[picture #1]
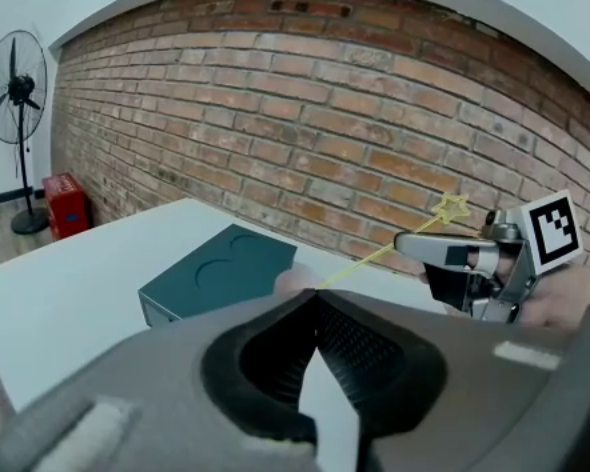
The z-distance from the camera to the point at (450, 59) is 26.9 cm.
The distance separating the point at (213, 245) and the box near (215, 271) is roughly 6.6 cm.
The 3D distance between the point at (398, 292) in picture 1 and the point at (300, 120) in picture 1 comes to 48.2 cm.
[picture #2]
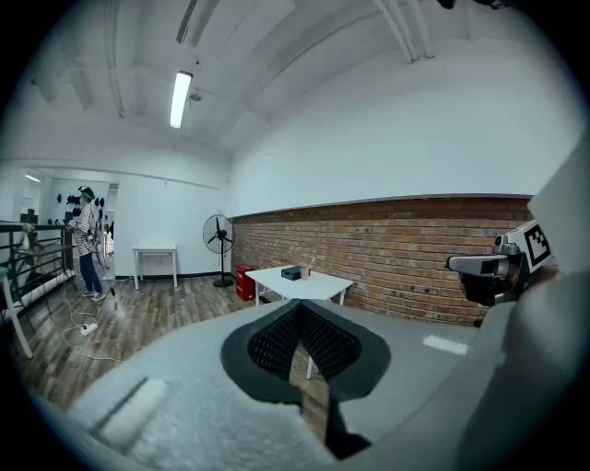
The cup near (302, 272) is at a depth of 112.7 cm.
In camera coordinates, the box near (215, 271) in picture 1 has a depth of 29.2 cm.
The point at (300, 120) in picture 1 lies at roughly 43.7 cm from the camera.
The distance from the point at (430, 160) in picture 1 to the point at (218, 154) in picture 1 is 56.9 cm.
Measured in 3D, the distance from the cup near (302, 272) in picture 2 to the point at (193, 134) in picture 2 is 357.1 cm.
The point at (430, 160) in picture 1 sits 38.3 cm from the camera.
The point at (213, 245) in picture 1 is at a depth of 34.1 cm.
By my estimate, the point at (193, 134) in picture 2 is 222.7 cm from the camera.
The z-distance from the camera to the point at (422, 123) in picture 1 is 35.6 cm.
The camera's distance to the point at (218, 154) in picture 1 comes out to 54.0 cm.
